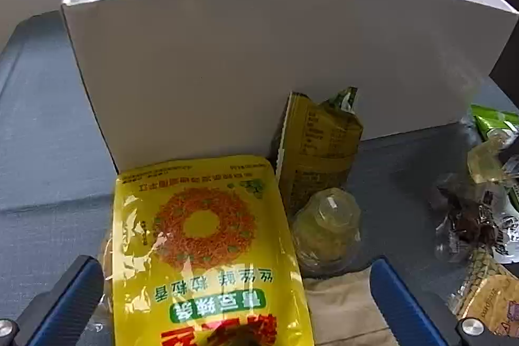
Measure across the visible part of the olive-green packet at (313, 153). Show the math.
True size ~ 4.4 cm
Edges: (277, 148), (355, 159)
Size in pixels = sqrt((355 - 277)**2 + (159 - 148)**2) = 79 px
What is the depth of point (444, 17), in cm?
14.4
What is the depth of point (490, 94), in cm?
28.1
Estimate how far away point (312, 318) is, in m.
0.13
